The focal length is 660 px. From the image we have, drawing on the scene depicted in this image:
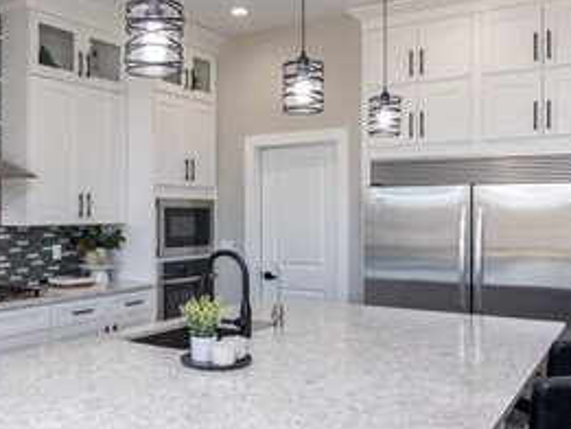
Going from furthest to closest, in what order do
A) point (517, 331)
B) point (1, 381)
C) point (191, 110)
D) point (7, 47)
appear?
point (191, 110) > point (7, 47) > point (517, 331) > point (1, 381)

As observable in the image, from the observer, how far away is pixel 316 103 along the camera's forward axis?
2.90 metres

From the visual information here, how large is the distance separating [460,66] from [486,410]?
3.35 meters

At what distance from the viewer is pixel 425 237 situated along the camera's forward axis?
4.67 metres

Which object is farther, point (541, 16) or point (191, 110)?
point (191, 110)

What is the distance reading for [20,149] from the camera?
414 cm

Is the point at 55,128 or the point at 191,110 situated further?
the point at 191,110

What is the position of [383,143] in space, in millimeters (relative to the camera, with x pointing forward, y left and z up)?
(4958, -702, 517)

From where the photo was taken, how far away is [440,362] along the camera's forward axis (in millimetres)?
2359

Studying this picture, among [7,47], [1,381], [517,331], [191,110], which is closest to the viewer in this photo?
[1,381]

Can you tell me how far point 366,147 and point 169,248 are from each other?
168cm

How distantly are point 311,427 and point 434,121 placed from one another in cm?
352

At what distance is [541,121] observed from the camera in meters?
4.44

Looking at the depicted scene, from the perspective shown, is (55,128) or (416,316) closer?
(416,316)

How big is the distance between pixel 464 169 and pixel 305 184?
1.29 m

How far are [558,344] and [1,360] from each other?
2.00 m

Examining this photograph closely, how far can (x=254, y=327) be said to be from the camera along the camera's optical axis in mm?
2952

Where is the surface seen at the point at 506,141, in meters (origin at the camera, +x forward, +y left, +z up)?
(4.55, -1.44, 0.48)

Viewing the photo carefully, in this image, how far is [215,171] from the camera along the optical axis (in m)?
5.66

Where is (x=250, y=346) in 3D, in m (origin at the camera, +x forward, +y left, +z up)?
(2.53, 0.14, -0.51)

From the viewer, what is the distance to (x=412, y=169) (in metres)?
4.86

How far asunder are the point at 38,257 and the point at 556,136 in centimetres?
358

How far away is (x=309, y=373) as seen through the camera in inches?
84.0
